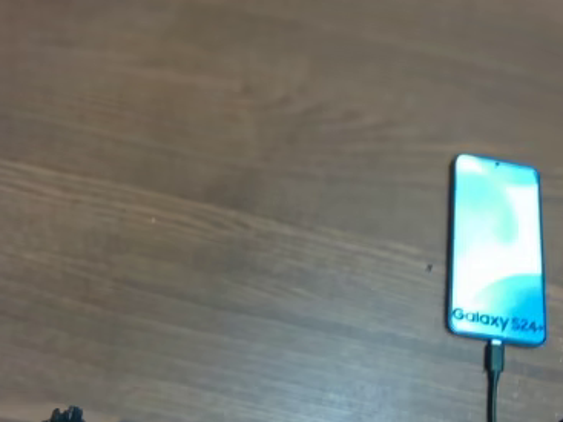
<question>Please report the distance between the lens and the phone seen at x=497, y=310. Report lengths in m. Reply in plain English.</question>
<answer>The phone seen at x=497, y=310 sits 0.366 meters from the camera.</answer>
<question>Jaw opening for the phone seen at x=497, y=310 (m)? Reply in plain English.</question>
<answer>Measured across, the phone seen at x=497, y=310 comes to 0.075 meters.</answer>
